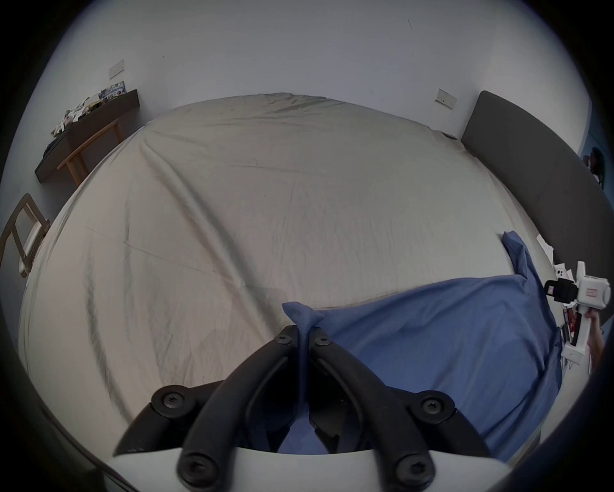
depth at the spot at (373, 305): 16 cm.
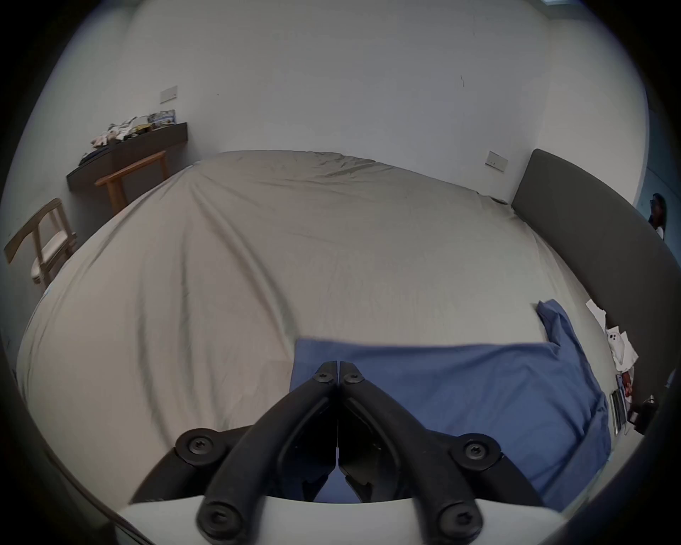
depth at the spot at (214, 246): 32 cm.
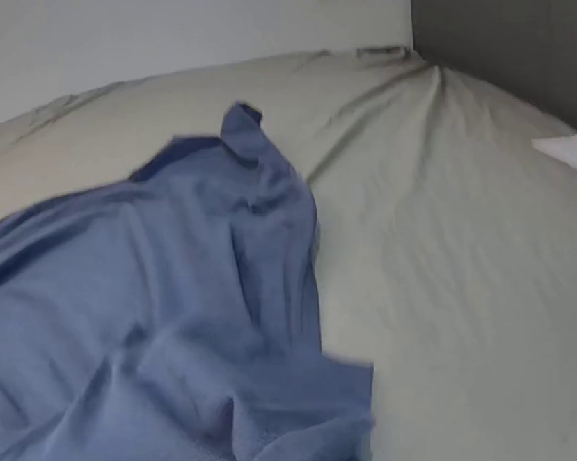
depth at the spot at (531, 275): 31 cm.
